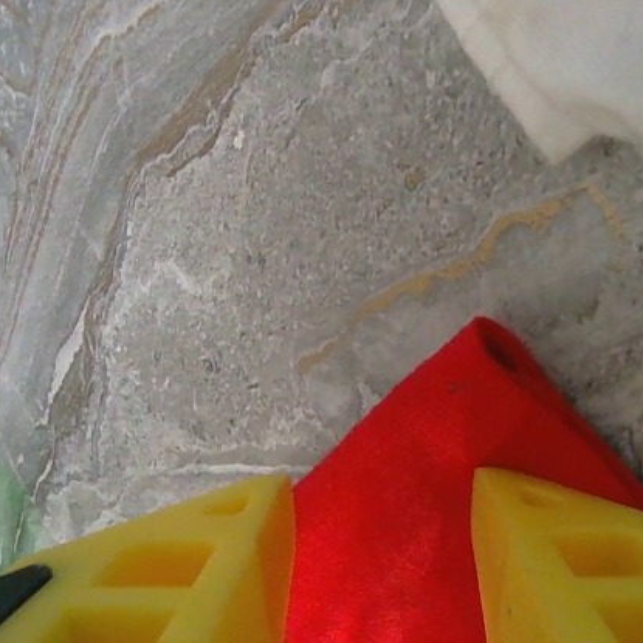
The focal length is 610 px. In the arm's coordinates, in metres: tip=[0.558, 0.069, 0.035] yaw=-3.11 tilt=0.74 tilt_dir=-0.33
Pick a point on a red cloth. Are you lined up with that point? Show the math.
Red cloth: at (383, 574)
Spot straight below the gripper: (406, 485)
Gap right in the image ≈ -0.006 m
Gap up in the image ≈ -0.020 m
Image right, in the arm's axes = (cos(yaw), sin(yaw)) = (cos(-3.11), sin(-3.11)) = (-1.000, -0.032)
Image up, in the arm's axes = (-sin(yaw), cos(yaw)) = (0.032, -1.000)
Move = gap right · image right + gap up · image up = -0.006 · (-1.000, -0.032) + (-0.020) · (0.032, -1.000) = (0.005, 0.020) m
New position = tip + move = (0.558, 0.069) + (0.005, 0.020) = (0.563, 0.089) m
Distance to move = √(0.005² + 0.020²) = 0.021 m
Lined up (within 0.02 m)? 0.021 ≥ 0.02, so no
